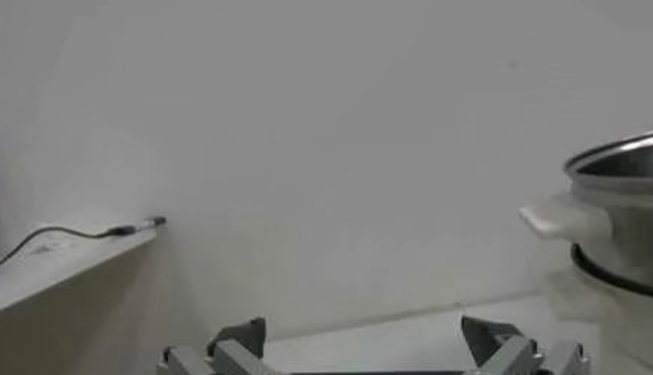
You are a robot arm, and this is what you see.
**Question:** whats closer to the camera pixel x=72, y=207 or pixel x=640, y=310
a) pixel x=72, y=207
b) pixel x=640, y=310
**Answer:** b) pixel x=640, y=310

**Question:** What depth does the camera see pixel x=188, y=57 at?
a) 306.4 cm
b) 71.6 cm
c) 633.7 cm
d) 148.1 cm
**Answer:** b) 71.6 cm

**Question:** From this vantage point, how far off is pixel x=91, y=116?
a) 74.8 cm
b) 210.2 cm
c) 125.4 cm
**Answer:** a) 74.8 cm

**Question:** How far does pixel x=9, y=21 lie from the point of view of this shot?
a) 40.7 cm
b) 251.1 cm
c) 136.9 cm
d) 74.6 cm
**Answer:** d) 74.6 cm

